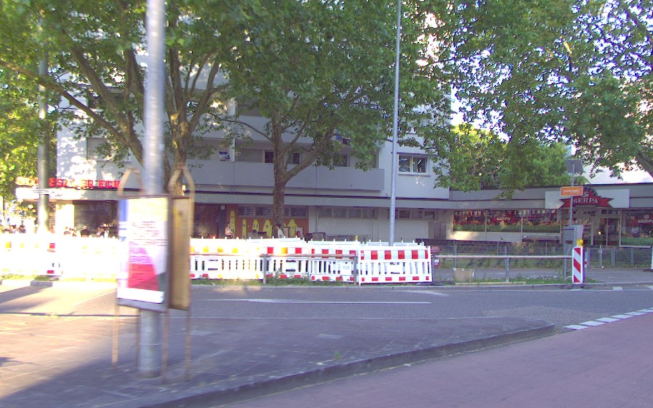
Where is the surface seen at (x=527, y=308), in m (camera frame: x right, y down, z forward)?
(3.68, 1.87, 10.63)

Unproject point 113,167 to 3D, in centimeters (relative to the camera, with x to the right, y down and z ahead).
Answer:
(-1239, -208, 3097)

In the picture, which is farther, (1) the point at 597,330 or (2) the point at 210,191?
(2) the point at 210,191

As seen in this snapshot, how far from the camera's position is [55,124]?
19.7 meters

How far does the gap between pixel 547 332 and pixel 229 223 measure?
20270mm

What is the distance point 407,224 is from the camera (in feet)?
127

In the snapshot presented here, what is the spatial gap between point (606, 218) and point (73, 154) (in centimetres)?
3551

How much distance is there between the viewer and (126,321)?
7153 millimetres

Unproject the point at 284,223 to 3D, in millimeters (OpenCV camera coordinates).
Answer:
(-2296, 1030, 29524)

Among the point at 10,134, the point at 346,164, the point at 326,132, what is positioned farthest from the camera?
the point at 346,164

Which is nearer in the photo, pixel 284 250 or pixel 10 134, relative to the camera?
pixel 284 250

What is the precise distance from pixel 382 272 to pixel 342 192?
58.8 feet

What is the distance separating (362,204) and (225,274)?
23.3 m

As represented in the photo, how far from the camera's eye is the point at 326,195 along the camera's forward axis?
34.3 metres

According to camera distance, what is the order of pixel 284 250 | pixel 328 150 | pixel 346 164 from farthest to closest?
pixel 346 164 > pixel 328 150 > pixel 284 250

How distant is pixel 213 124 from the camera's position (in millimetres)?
27590

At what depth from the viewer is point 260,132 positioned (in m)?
34.2

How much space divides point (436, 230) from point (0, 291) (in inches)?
1221

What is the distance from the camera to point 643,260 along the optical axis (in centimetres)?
2850

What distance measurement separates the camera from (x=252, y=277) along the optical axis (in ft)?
48.2

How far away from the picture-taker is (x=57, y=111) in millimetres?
18562

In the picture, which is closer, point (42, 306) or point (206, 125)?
point (42, 306)

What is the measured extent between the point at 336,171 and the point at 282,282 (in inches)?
872
